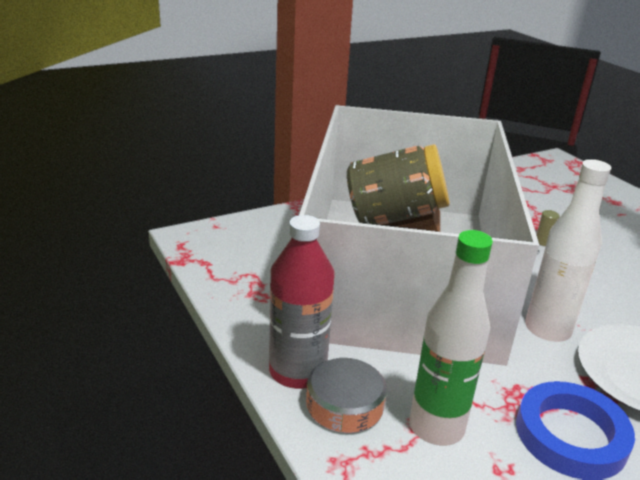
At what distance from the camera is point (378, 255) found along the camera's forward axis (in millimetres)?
721

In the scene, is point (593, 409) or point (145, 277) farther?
point (145, 277)

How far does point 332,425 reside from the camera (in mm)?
666

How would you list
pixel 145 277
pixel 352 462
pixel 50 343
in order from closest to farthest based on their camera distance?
pixel 352 462
pixel 50 343
pixel 145 277

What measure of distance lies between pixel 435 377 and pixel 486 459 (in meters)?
0.109

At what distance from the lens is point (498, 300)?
28.76 inches

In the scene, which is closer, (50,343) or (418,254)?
(418,254)

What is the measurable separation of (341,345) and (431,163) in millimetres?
245

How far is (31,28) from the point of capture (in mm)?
4517

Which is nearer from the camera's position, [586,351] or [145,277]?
[586,351]

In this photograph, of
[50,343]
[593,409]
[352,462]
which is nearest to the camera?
[352,462]

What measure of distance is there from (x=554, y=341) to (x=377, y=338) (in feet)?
0.759

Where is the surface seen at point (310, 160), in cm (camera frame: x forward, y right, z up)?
(225.8, -3.3, 27.8)

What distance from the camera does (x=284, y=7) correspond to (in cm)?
202.3

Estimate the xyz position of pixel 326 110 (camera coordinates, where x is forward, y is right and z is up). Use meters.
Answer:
(2.190, 0.022, 0.438)

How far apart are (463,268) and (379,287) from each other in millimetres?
181

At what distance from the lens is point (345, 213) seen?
3.531 ft

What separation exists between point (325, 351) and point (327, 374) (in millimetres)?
31

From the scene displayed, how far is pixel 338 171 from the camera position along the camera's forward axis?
1087 millimetres

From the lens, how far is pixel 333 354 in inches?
30.61

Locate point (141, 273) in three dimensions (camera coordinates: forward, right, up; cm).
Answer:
(255.4, -70.5, -13.2)

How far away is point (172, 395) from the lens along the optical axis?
200.0cm

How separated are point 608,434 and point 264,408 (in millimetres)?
365
